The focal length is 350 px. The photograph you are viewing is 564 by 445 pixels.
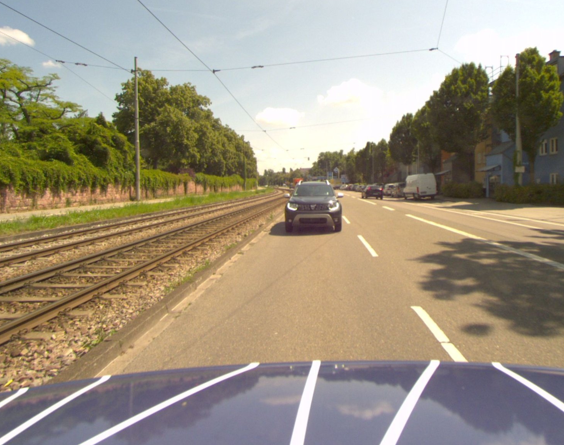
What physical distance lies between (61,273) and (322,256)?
208 inches

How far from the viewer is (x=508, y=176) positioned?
88.6ft

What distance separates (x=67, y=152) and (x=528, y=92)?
29486 mm

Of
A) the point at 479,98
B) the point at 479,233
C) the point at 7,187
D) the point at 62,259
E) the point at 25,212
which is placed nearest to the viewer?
the point at 62,259

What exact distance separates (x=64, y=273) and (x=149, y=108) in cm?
4145

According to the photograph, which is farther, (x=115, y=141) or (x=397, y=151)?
(x=397, y=151)

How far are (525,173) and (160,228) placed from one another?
28.2 metres

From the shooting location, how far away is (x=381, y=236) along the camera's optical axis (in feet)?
34.5

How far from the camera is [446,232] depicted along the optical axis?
10.8m

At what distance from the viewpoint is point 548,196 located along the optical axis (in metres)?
22.4

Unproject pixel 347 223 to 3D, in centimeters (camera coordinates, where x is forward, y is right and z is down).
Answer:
(1422, 276, 0)

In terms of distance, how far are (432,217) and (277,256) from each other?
10450mm

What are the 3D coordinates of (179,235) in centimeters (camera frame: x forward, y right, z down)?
(1232, -336, 39)

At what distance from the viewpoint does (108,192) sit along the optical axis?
26.1 metres

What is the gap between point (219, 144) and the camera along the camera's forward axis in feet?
191

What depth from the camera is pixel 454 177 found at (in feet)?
125

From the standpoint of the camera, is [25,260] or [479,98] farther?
[479,98]

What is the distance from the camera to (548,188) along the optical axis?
73.8 feet

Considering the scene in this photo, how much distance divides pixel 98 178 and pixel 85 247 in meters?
16.0

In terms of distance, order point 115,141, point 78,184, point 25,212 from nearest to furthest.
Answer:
point 25,212 < point 78,184 < point 115,141

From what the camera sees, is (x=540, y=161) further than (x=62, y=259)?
Yes

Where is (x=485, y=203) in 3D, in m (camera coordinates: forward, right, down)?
(25.32, 15.70, -1.47)

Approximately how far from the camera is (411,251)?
8.23 meters
